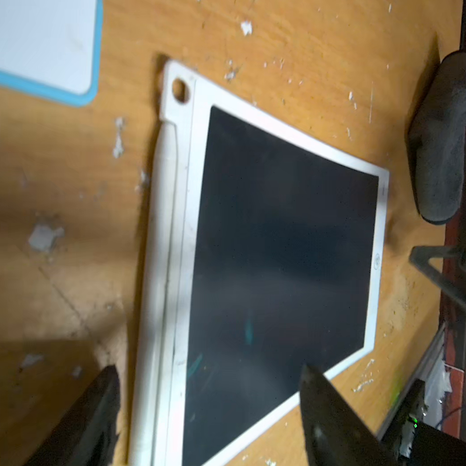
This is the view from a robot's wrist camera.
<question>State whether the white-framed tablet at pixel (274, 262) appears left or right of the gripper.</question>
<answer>Right.</answer>
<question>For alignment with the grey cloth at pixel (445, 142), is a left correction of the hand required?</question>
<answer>No.</answer>
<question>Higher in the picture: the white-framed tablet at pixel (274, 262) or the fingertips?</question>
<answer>The white-framed tablet at pixel (274, 262).</answer>
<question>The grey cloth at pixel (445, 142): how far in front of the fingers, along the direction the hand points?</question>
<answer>25 centimeters.</answer>
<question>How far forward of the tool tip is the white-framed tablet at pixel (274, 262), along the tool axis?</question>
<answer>7 centimeters.</answer>
